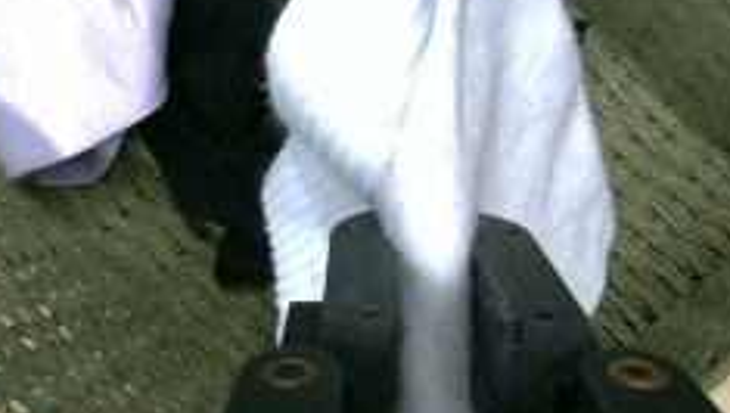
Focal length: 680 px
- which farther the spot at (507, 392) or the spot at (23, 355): The spot at (23, 355).
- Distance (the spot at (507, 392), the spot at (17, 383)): 5.8 inches.
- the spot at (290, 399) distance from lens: 2.6 inches.
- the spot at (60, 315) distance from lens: 8.5 inches.
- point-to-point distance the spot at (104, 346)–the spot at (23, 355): 1.5 inches.
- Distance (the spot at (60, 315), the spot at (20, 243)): 1.3 inches.
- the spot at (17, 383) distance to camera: 6.8 inches.
